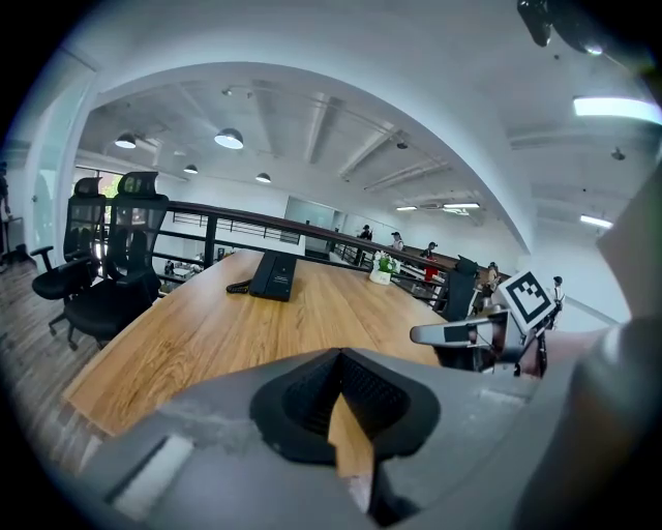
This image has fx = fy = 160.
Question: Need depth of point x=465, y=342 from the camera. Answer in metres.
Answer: 0.136 m.

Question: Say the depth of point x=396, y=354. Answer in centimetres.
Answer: Its depth is about 33.3 cm.

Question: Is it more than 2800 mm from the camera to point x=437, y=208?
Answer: Yes

